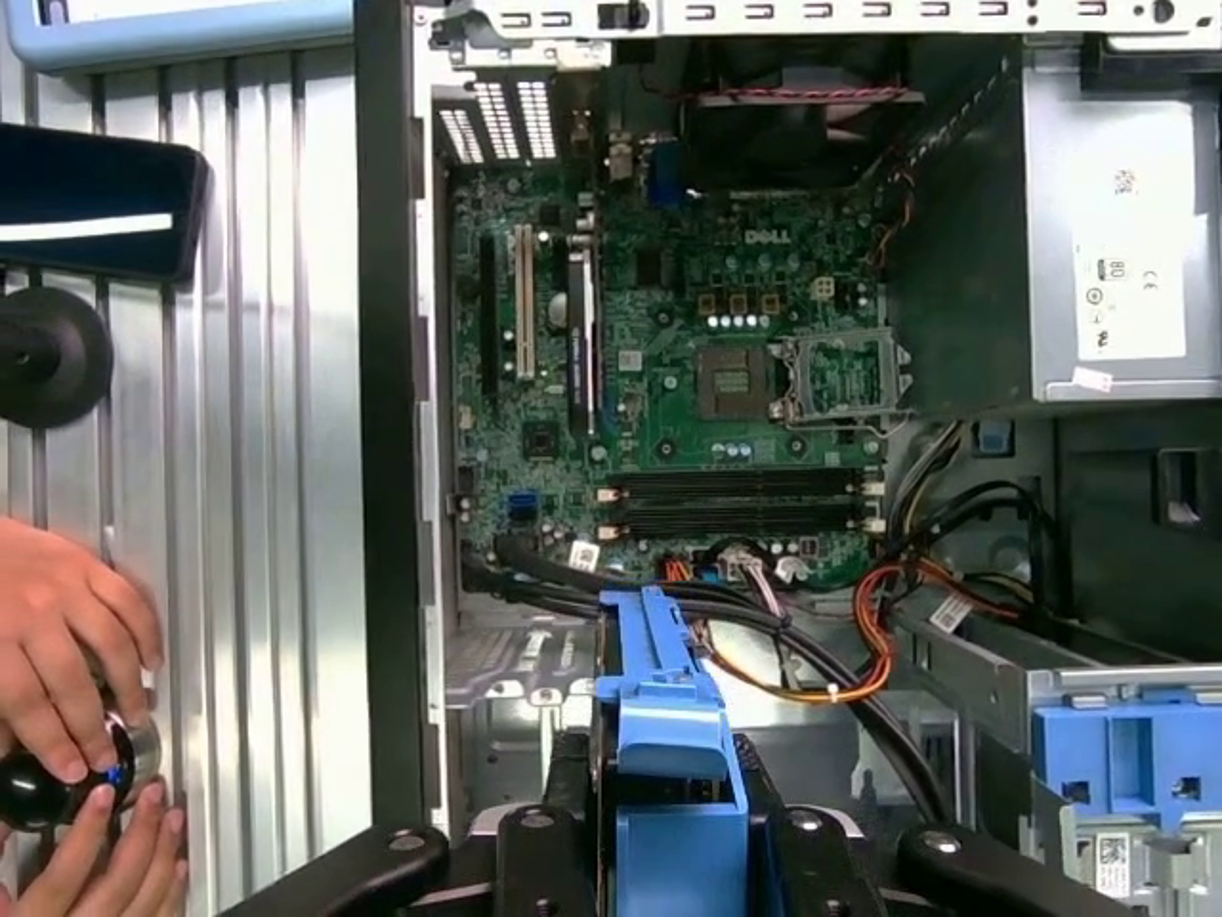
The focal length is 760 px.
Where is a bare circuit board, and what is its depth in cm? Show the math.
Position in the image: (669, 383)
Endpoints: (659, 556), (677, 206)
Apparent size = √((677 − 659)² + (556 − 206)²) = 350 px
Physical size ≈ 20.0 cm
Distance = focal length × physical size ÷ apparent size = 760 × 20.0 ÷ 350 = 43.4 cm
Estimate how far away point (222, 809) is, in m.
0.445
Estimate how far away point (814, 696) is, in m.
0.348
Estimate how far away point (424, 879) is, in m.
0.098
